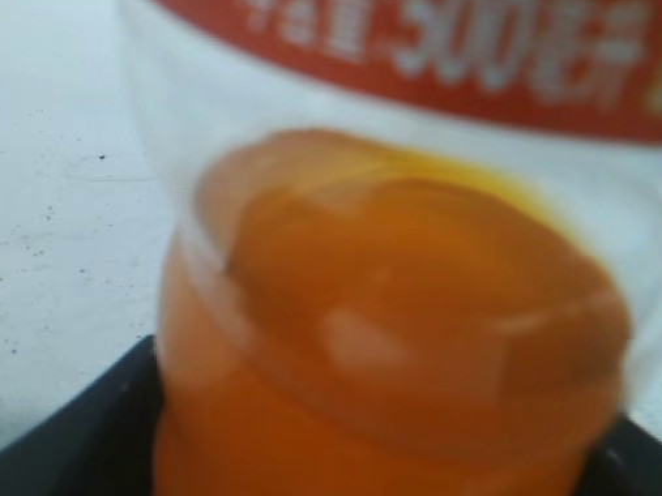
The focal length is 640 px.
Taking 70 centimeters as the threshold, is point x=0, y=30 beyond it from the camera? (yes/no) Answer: no
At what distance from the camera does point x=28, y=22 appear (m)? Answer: 0.308 meters
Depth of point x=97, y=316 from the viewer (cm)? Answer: 16.8 centimeters
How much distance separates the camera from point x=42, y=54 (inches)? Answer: 11.1 inches
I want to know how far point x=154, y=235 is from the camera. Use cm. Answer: 19.6 centimeters
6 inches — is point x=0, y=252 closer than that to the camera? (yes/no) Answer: no
